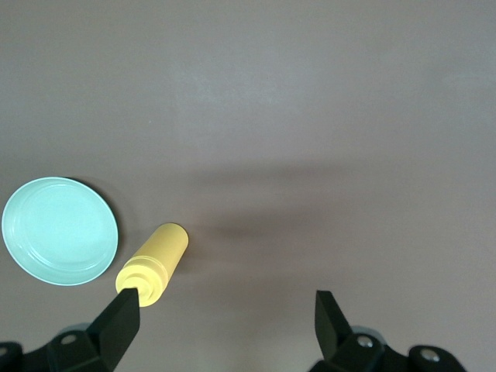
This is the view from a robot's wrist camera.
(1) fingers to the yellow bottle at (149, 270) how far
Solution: Around 248 millimetres.
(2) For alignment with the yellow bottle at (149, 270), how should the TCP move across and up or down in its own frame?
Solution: 115 millimetres to the left; 71 millimetres down.
